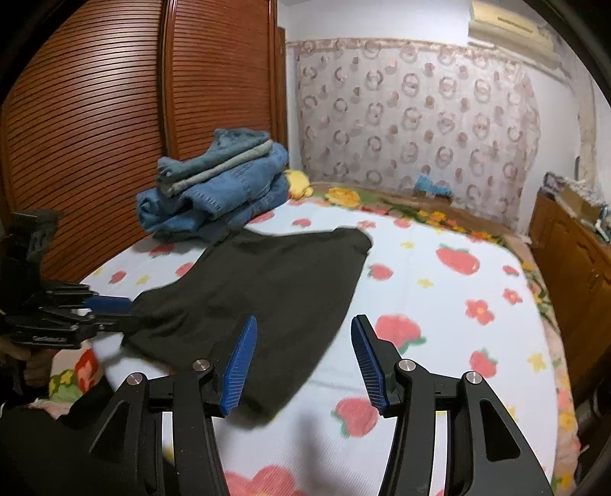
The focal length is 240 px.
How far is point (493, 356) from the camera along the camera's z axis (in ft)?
0.611

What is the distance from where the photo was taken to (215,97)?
1.068 m

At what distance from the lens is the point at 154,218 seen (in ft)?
1.241

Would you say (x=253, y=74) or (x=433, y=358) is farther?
(x=253, y=74)

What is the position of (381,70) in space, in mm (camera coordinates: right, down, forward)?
(757, -1809, 1679)

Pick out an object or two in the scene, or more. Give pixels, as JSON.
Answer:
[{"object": "pants", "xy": [275, 290]}]

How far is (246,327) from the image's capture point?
107mm

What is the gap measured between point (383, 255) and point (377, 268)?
0.034 metres

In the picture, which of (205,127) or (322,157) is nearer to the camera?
(205,127)

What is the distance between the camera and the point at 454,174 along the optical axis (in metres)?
1.804

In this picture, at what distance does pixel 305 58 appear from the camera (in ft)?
6.330

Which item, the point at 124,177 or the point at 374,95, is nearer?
the point at 124,177

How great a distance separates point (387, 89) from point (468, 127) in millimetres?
817

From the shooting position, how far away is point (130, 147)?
75.6cm

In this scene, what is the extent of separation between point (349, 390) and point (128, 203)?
41.42 inches

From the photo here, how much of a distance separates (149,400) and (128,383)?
0.41 inches

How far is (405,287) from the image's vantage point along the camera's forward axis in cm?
28.8

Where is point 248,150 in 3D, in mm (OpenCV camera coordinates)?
(-101, -229, 450)
